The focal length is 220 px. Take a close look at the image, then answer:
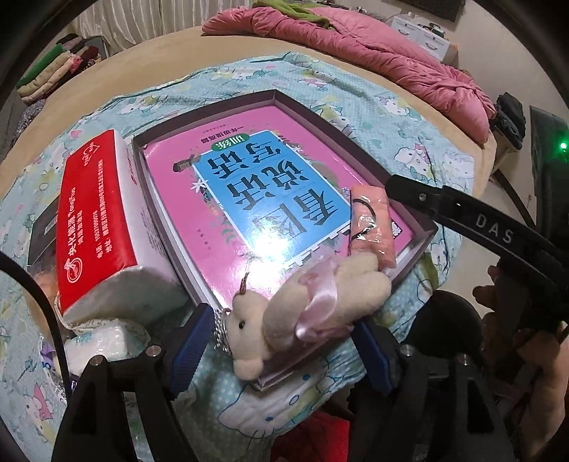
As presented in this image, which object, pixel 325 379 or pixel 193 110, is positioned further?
pixel 193 110

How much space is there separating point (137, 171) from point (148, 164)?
4.2cm

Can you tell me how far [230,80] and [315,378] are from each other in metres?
0.517

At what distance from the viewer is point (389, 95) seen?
36.5 cm

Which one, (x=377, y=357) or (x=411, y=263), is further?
(x=411, y=263)

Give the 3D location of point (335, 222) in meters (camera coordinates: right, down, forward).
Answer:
(0.053, -0.026, 0.212)

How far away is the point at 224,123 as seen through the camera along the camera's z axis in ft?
0.860

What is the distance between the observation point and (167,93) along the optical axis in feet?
1.038

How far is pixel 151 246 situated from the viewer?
124 millimetres

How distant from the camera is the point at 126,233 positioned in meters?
0.104

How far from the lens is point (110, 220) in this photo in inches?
4.04

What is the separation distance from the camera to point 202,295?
6.44 inches

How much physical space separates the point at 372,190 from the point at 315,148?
9.6cm

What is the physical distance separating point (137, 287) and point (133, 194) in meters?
0.076

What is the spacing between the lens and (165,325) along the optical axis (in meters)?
0.159

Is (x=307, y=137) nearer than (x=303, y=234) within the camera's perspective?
No

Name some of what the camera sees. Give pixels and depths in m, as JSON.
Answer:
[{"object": "tissue pack", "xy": [96, 227], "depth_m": 0.099}, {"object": "shallow box", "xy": [359, 149], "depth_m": 0.229}, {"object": "plush bear", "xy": [302, 305], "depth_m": 0.103}]

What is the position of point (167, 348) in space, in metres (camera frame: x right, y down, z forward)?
(-0.047, 0.041, 0.074)
